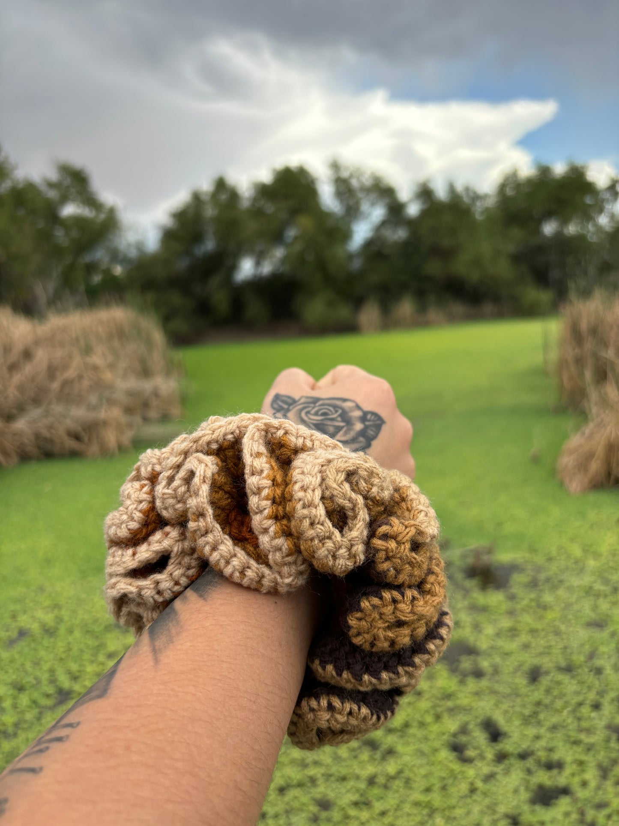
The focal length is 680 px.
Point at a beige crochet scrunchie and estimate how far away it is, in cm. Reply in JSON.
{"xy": [278, 545], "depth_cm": 27.1}
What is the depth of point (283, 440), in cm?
29.2
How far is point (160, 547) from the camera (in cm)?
28.4
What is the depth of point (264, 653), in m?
0.268
